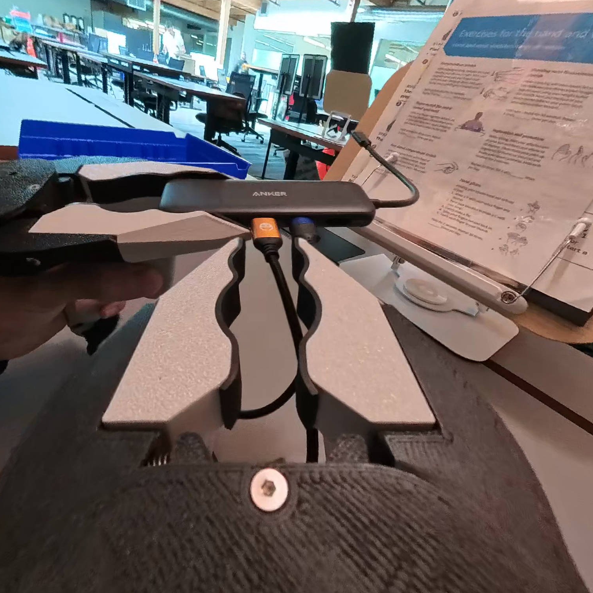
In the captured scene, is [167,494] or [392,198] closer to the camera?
[167,494]

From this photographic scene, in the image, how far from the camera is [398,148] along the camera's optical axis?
0.392 meters

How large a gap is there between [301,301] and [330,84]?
217.9cm

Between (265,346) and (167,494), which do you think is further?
(265,346)

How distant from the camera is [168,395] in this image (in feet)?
0.222

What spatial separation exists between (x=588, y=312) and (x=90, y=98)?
162.9cm

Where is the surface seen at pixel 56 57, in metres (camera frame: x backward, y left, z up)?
(-4.169, 3.658, 3.629)

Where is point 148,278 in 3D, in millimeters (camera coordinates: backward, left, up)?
(-162, 80, 10)

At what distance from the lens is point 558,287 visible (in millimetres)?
298

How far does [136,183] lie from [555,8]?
0.464 meters

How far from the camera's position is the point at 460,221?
1.126 ft

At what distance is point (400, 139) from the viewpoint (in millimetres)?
394

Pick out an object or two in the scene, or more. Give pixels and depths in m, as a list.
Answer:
- blue plug [302,227]: 0.159 m
- orange plug [265,230]: 0.151 m
- blue bin [120,145]: 0.517 m
- hub [267,197]: 0.166 m

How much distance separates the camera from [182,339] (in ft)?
0.262

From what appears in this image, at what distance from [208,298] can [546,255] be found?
330 millimetres

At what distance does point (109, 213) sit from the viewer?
0.477 feet

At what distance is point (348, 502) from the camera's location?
0.052m

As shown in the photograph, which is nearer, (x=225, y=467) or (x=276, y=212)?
(x=225, y=467)
